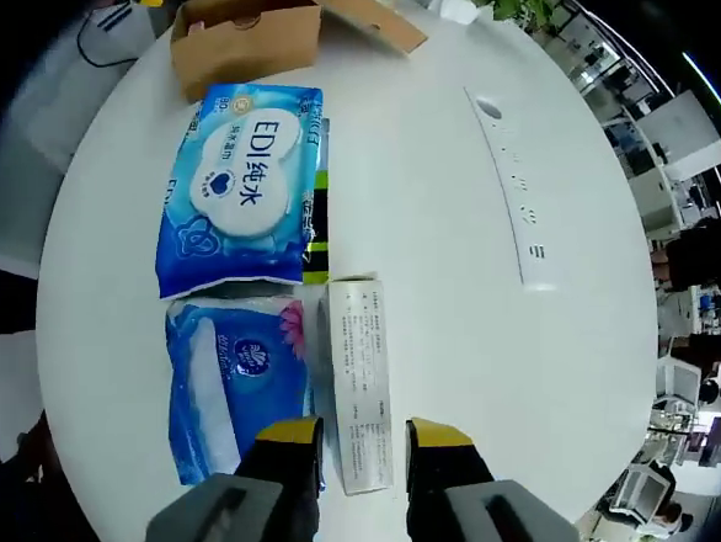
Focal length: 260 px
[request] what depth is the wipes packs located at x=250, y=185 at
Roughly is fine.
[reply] 15 cm
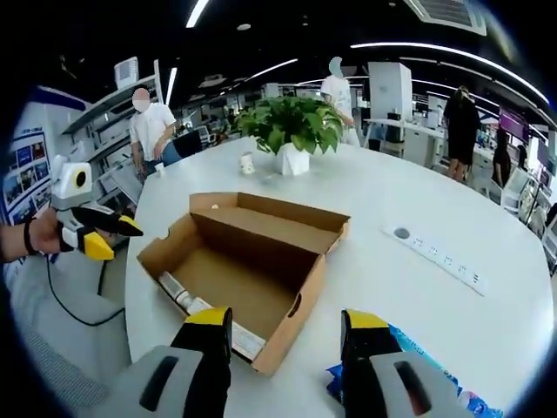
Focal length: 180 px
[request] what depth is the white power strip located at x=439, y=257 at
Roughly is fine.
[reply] 28 cm
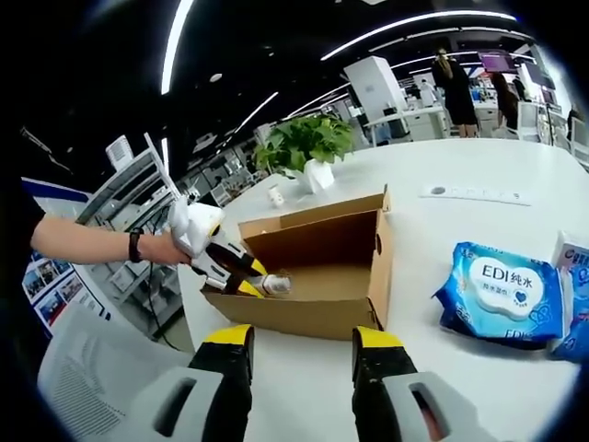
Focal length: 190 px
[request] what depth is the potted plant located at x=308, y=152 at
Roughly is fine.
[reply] 62 cm
